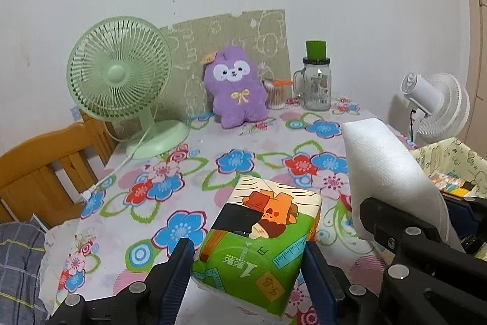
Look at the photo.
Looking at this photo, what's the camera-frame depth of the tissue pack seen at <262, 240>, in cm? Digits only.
11.4
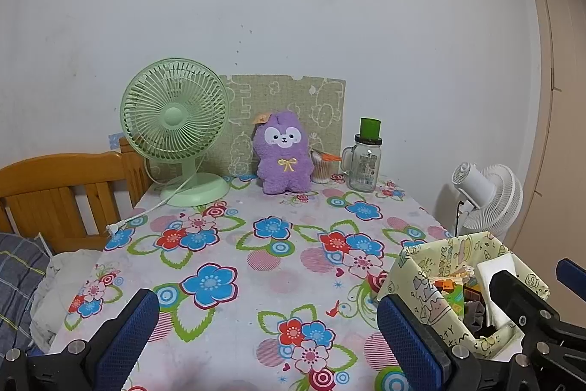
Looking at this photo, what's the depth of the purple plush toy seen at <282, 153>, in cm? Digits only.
62.0
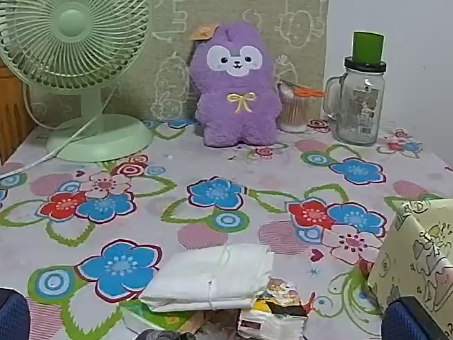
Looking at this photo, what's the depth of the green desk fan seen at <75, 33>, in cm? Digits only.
50.3
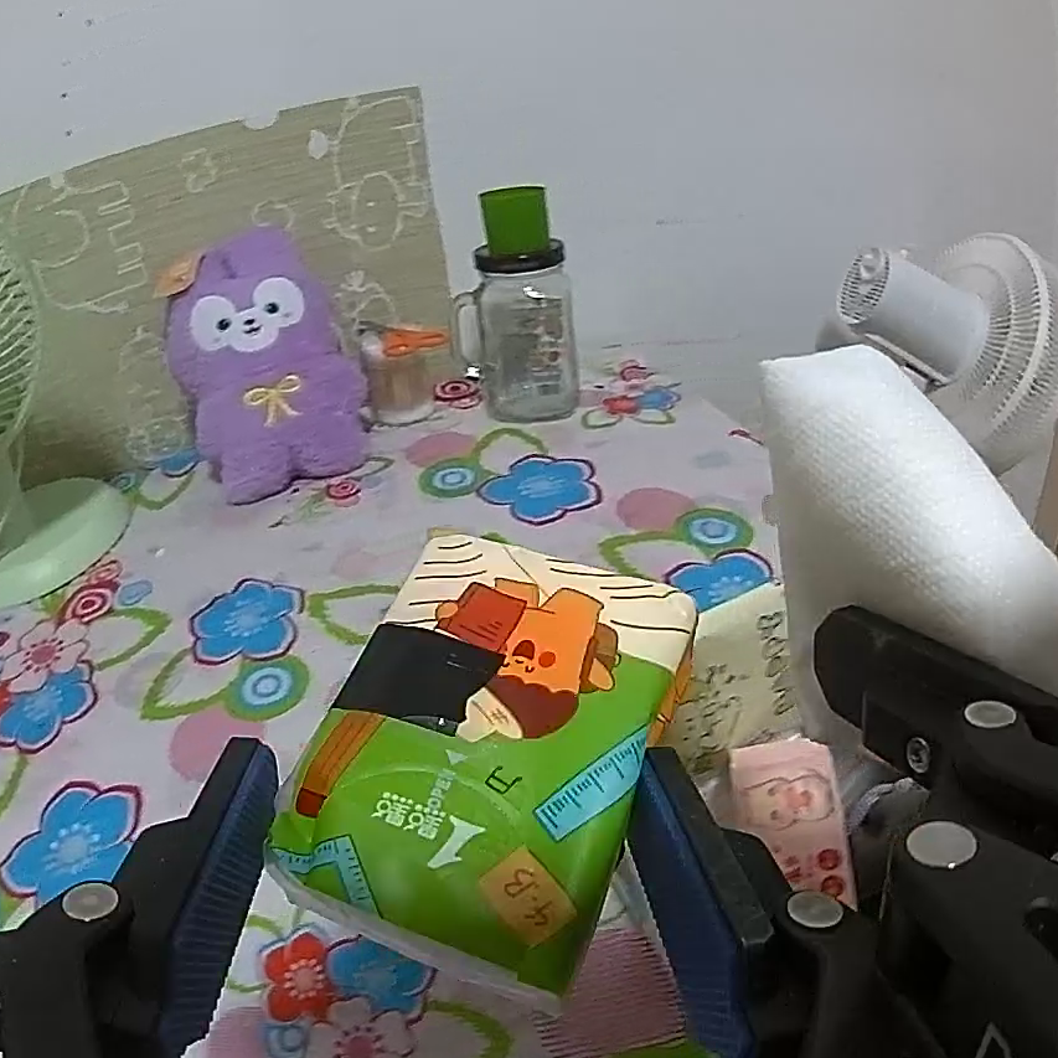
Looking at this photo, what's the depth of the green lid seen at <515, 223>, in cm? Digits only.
54.2
